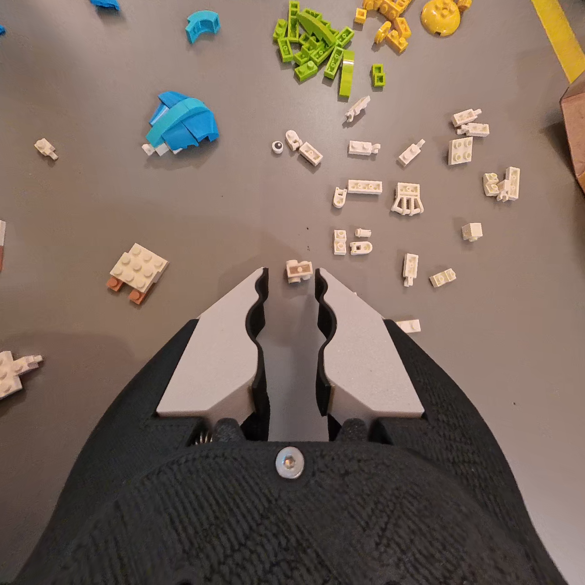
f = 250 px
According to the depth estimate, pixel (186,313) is 0.157 metres from the camera.
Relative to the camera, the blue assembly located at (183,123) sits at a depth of 0.159 metres.
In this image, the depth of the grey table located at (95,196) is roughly 0.163 metres.
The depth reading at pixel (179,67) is 0.179 metres.
